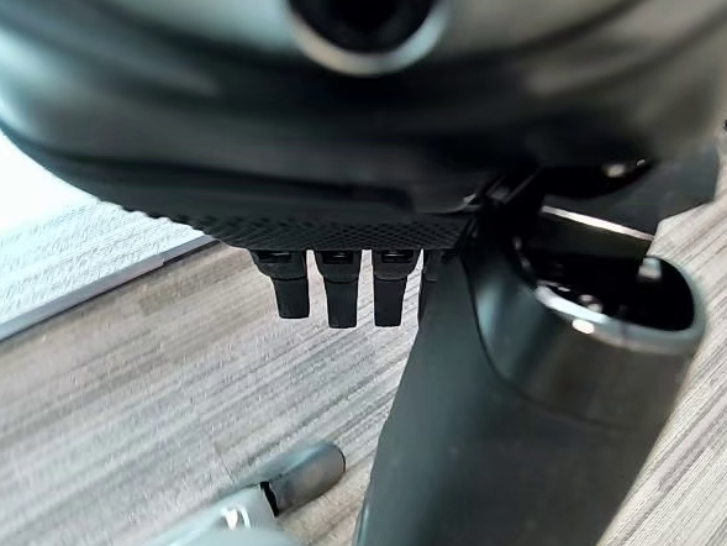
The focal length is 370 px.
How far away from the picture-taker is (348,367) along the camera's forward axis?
0.562 meters

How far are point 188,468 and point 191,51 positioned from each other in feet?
1.844

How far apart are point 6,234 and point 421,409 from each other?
2.257 feet

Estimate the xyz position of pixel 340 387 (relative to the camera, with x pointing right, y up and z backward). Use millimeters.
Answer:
(-35, -170, -551)

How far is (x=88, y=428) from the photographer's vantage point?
19.03 inches

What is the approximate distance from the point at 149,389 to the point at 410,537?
539 millimetres

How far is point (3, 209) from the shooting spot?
53.8 cm

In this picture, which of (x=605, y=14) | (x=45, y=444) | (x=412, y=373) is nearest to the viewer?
(x=605, y=14)

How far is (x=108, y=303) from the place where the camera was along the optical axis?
530 millimetres

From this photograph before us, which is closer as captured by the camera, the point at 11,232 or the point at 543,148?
the point at 543,148

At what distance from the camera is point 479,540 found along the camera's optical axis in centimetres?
6.2

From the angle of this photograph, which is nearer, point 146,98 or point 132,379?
point 146,98

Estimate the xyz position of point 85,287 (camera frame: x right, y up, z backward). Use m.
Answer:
(-0.382, -0.020, -0.529)

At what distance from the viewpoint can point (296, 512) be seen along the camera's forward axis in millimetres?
509

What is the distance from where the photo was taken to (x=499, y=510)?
0.192 ft

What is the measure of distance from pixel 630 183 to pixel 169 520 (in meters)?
0.595

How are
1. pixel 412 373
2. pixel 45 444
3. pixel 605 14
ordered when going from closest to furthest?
pixel 605 14
pixel 412 373
pixel 45 444

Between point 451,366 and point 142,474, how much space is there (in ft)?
1.858

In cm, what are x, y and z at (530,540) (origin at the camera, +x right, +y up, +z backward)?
(2.8, -4.4, -5.9)

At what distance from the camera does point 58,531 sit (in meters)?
0.446

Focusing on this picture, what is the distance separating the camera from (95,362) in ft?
1.662

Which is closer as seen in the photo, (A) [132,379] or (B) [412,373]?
(B) [412,373]
